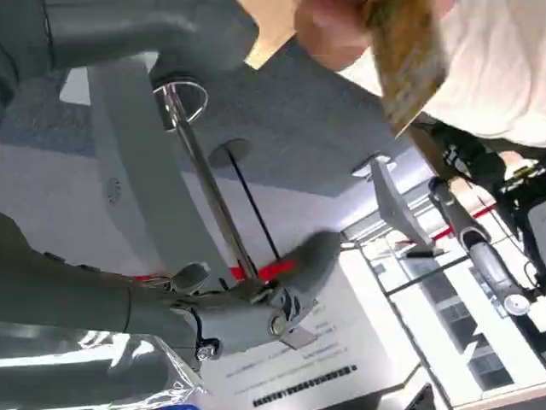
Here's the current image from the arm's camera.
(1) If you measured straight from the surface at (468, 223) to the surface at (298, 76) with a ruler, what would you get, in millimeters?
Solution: 1041mm
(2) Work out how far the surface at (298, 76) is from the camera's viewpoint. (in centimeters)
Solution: 184.7cm
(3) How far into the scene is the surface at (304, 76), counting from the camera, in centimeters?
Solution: 187.0cm
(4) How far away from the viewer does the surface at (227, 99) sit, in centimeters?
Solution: 175.0cm
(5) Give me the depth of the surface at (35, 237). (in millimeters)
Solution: 1963mm
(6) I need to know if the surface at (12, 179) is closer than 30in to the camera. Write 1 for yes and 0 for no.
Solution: 0
